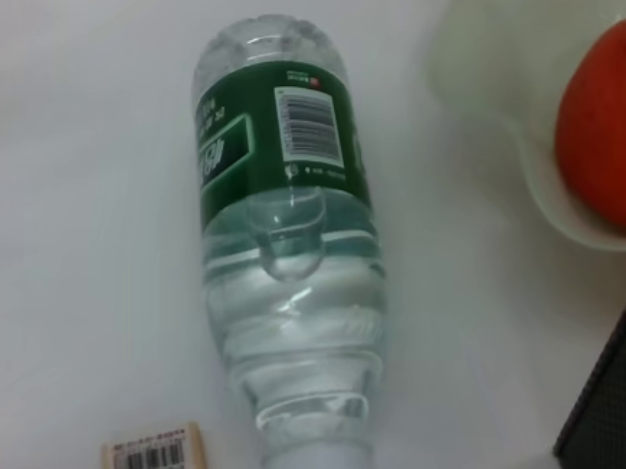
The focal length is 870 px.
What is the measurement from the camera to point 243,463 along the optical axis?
0.287 m

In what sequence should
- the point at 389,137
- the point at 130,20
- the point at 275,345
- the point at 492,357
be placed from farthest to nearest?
the point at 130,20 → the point at 389,137 → the point at 492,357 → the point at 275,345

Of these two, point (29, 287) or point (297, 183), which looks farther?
point (29, 287)

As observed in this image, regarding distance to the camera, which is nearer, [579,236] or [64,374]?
[579,236]

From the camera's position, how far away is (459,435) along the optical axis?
28.8 centimetres

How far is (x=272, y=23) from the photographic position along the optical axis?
0.312 m

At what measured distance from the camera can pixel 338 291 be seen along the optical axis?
26.1 cm

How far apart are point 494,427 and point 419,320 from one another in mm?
45

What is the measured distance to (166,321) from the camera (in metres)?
0.316

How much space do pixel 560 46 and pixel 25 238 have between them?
0.228m

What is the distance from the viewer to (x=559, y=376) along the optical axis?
29.7cm

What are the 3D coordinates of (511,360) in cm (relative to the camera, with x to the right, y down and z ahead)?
(6.8, 4.3, 30.1)

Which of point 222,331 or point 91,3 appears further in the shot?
point 91,3

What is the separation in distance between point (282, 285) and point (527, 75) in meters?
0.148

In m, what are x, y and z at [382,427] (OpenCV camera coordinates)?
(0.023, 0.065, 0.291)

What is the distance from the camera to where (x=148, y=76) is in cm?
38.2

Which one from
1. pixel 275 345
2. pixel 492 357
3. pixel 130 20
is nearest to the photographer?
pixel 275 345

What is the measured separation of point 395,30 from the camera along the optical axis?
1.272ft

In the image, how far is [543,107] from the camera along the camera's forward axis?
349 mm

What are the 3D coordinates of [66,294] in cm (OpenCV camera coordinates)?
(-9.3, 2.3, 32.5)

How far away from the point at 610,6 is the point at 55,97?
0.239 meters

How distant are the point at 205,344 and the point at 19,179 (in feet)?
0.368

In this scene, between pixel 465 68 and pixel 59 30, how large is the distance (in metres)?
0.194
